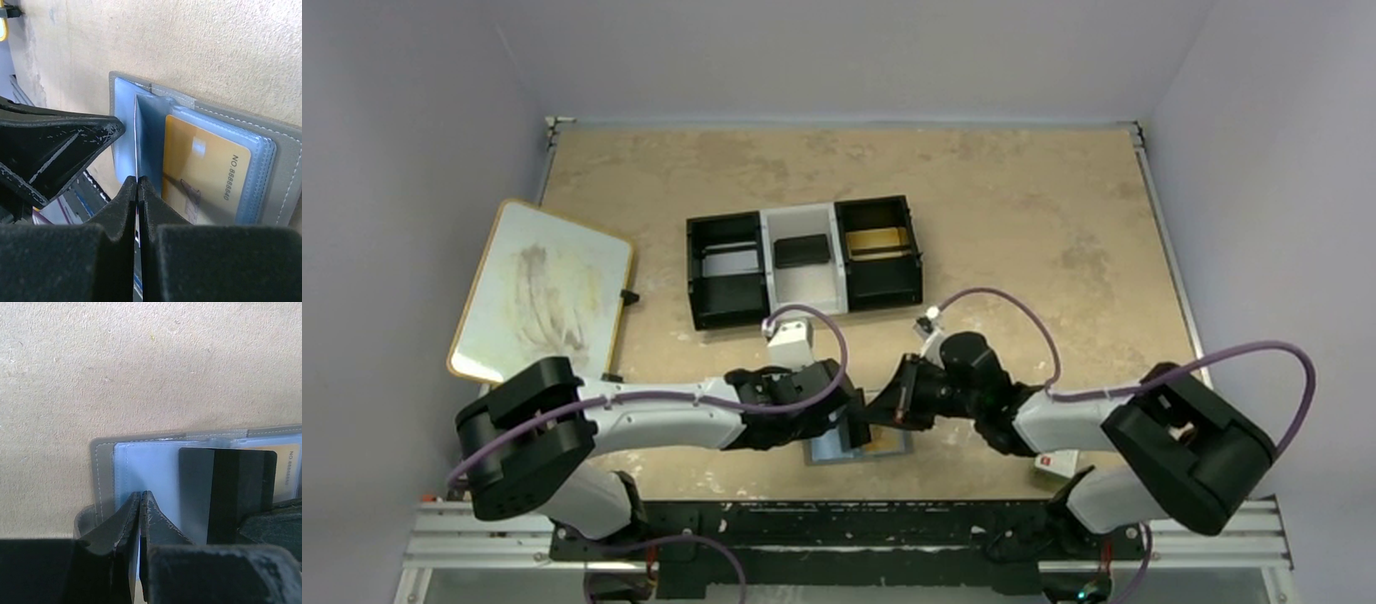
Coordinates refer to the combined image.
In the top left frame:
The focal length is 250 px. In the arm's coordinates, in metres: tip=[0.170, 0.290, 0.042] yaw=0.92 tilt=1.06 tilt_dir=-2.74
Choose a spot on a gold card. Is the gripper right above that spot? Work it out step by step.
Gold card: at (198, 170)
Where the gripper would land: (164, 171)
Gap right in the image ~ 0.027 m
Gap up in the image ~ 0.014 m
Image right, in the arm's axes = (cos(yaw), sin(yaw)) = (cos(0.92), sin(0.92)) = (0.606, 0.796)
Image up, in the arm's axes = (-sin(yaw), cos(yaw)) = (-0.796, 0.606)
Move = gap right * image right + gap up * image up = 0.027 * (0.606, 0.796) + 0.014 * (-0.796, 0.606) = (0.005, 0.030) m
Target = tip + move = (0.170, 0.290) + (0.005, 0.030) = (0.175, 0.320) m
Length of the move = sqrt(0.005**2 + 0.030**2) = 0.030 m
Lined up (within 0.02 m)? 0.030 >= 0.02, so no
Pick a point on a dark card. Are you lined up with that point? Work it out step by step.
Dark card: at (135, 126)
Where the gripper would land: (164, 171)
Gap right in the image ~ -0.035 m
Gap up in the image ~ 0.020 m
Image right, in the arm's axes = (cos(yaw), sin(yaw)) = (cos(0.92), sin(0.92)) = (0.606, 0.796)
Image up, in the arm's axes = (-sin(yaw), cos(yaw)) = (-0.796, 0.606)
Move = gap right * image right + gap up * image up = -0.035 * (0.606, 0.796) + 0.020 * (-0.796, 0.606) = (-0.037, -0.016) m
Target = tip + move = (0.170, 0.290) + (-0.037, -0.016) = (0.133, 0.274) m
Length of the move = sqrt((-0.037)**2 + (-0.016)**2) = 0.040 m
Lined up (within 0.02 m)? 0.040 >= 0.02, so no
